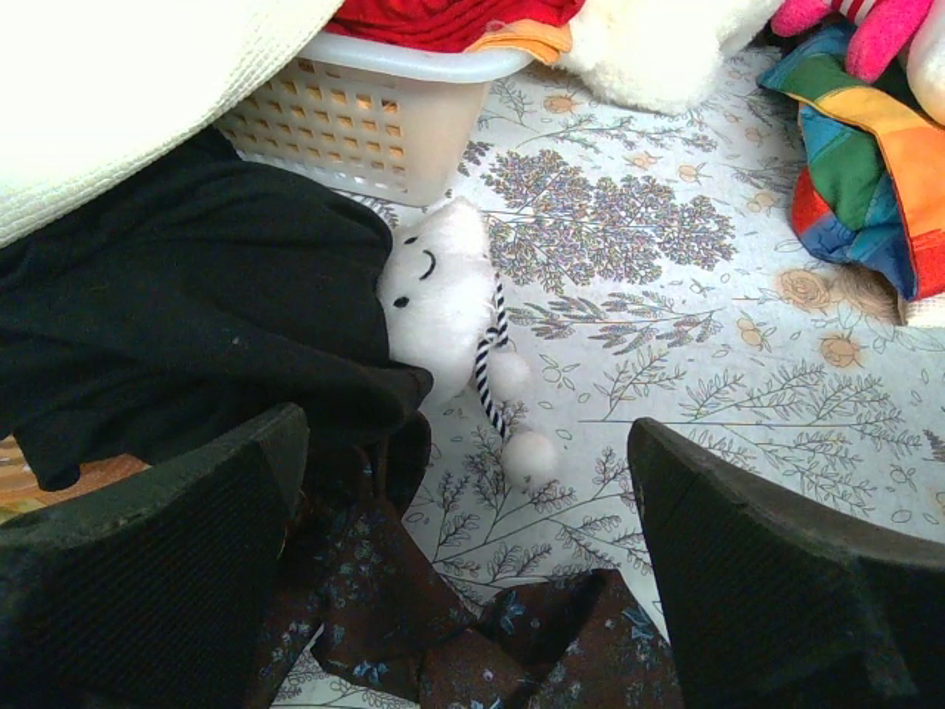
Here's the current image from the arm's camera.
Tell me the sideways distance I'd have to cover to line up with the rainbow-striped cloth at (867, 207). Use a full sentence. Measured left/right from the fingertips, the rainbow-striped cloth sits 21.3 cm right.
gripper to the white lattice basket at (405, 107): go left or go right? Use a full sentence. Horizontally, the white lattice basket is offset from the gripper to the left.
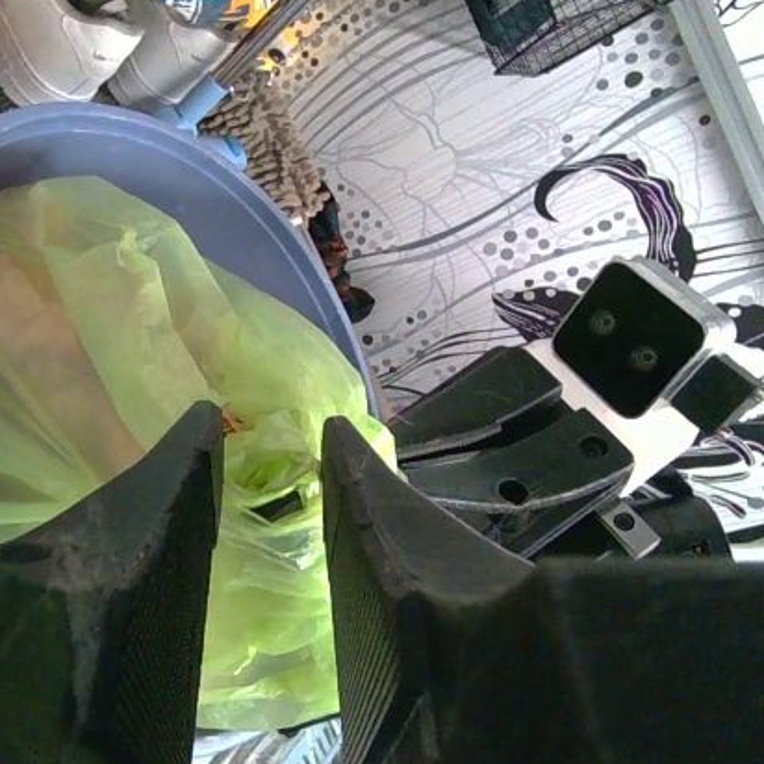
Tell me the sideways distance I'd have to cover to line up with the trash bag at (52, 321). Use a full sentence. Measured left/right from the fingertips, the trash bag sits 7.0 cm left.
